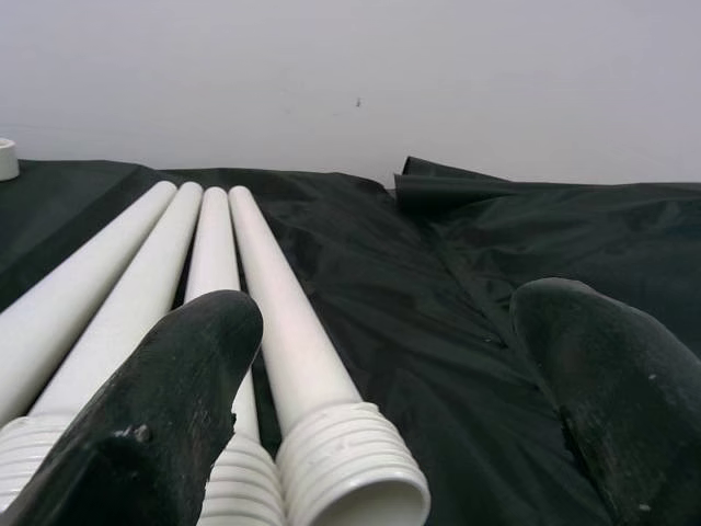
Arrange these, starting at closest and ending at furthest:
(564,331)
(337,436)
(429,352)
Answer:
(564,331), (337,436), (429,352)

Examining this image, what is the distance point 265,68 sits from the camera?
0.580 meters

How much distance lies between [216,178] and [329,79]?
0.665 feet

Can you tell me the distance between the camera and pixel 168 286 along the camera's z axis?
25.7 centimetres

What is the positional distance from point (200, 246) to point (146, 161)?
345 mm

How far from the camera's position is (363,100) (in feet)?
2.013

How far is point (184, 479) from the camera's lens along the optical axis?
0.212ft

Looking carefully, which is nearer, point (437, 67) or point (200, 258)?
point (200, 258)

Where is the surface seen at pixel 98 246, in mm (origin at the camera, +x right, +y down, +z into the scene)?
(-170, -6, 300)

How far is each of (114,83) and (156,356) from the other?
23.76 inches

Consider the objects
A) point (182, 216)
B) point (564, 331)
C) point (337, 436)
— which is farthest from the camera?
point (182, 216)

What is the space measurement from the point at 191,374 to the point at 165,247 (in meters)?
0.261

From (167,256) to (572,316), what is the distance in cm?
26.5

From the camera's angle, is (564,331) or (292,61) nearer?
(564,331)

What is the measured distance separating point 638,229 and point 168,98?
1.801 feet

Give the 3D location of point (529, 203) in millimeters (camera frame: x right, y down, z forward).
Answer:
(189, -54, 462)

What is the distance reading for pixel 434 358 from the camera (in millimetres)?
261

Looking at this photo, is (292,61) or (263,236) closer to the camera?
(263,236)

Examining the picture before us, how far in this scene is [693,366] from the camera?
6.4cm

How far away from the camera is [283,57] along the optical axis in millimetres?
579

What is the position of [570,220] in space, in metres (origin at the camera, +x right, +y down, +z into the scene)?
(0.207, -0.032, 0.414)

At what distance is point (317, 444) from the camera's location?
0.459ft

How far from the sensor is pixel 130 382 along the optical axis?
2.44 inches
